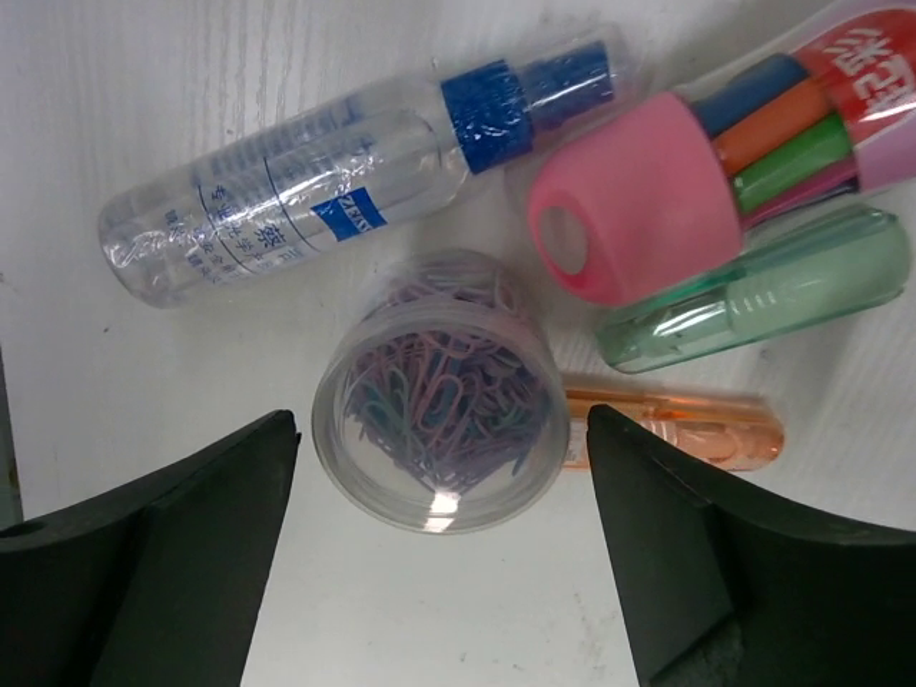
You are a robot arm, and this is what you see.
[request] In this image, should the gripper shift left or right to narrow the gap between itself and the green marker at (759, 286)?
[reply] Right
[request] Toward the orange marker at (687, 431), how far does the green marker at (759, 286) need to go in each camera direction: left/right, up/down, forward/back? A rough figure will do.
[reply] Left: 1 cm, down: 4 cm, forward: 2 cm
